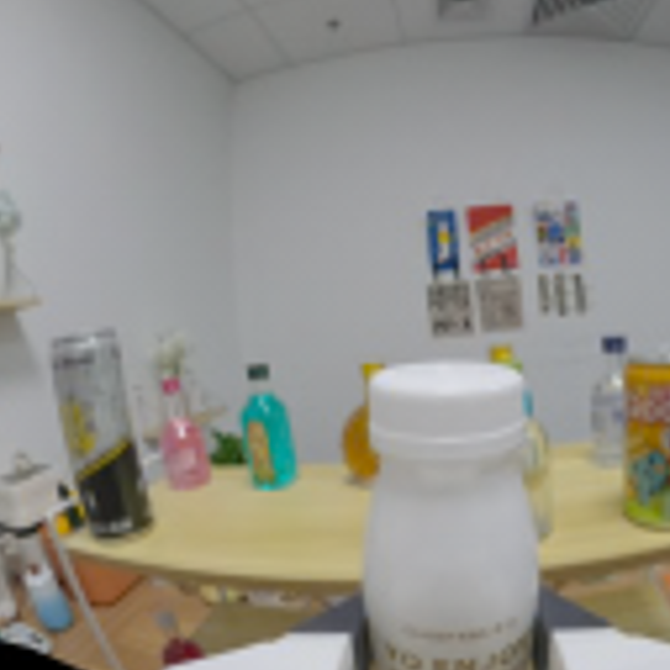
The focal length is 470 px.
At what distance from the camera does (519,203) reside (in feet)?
6.202

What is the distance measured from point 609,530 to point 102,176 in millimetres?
1612

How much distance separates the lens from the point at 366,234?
2.085 meters

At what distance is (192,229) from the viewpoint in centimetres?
191.2

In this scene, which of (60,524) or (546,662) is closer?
(546,662)

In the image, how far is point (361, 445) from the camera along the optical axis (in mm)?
339

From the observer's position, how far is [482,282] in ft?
6.406

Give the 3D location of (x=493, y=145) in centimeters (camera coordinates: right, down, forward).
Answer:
(68.4, -89.2, 191.0)

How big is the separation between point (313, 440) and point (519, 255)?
1.296m

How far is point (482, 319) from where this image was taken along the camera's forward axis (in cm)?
196.0

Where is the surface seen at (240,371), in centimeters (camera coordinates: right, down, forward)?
(-47.6, 17.5, 225.0)

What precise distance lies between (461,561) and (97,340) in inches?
10.78

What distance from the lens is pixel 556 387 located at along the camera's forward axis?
1.882m

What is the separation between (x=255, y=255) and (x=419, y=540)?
2236 millimetres

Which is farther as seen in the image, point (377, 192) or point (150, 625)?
point (377, 192)

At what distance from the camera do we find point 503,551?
0.270ft

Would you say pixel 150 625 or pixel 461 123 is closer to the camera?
pixel 150 625

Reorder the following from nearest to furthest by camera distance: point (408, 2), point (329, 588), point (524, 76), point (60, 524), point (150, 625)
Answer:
point (329, 588) < point (150, 625) < point (60, 524) < point (408, 2) < point (524, 76)

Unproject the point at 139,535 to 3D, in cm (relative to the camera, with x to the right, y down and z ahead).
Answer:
(-14.4, 13.4, 28.1)

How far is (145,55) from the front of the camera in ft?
4.826

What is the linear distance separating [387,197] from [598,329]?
1.138m

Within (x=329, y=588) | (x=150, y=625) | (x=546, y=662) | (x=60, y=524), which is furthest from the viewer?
(x=60, y=524)

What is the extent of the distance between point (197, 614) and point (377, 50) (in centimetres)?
240.8
